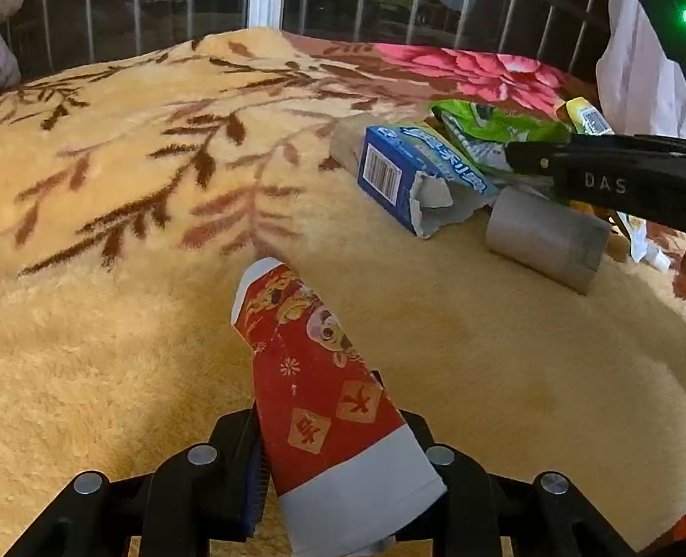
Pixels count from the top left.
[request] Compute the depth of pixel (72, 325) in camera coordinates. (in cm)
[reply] 13.6 centimetres
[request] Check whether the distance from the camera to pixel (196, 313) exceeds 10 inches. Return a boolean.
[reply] false
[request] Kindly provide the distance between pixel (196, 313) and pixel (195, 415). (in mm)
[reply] 49 millimetres
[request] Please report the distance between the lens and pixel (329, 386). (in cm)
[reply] 8.6 centimetres
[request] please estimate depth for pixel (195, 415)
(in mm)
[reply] 118 millimetres
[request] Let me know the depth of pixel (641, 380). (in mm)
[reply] 153 millimetres
